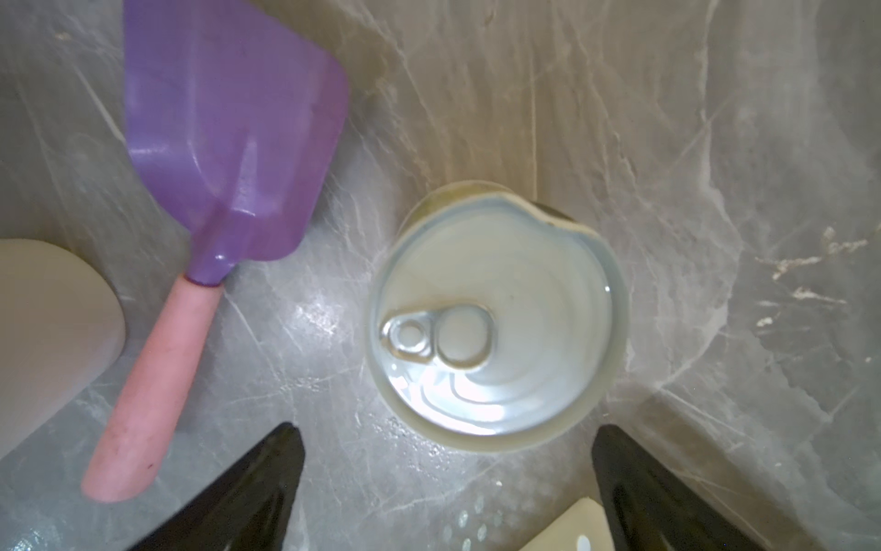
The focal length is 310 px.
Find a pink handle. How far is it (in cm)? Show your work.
Location: (136, 439)
Edges: (107, 502), (203, 286)
Size in pixels = sqrt((203 - 107)**2 + (502 - 286)**2) = 236 px
Real size ~ 10.0 cm
Depth = focal length * real size / size in pixels = 310 * 10.0 / 236 = 13.1 cm
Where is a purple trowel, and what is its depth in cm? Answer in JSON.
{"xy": [236, 94], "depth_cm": 11.0}
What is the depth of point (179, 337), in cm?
13.2
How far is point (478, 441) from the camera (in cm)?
10.0
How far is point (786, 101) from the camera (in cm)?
13.0
